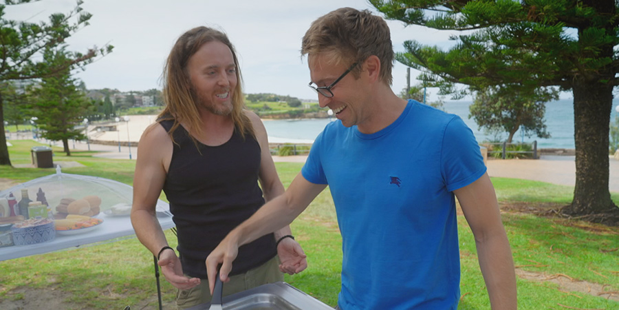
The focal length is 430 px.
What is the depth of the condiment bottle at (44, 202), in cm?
283.8
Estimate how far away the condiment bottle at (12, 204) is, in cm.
269.1
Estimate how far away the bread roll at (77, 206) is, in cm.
280.5
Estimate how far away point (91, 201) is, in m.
2.926
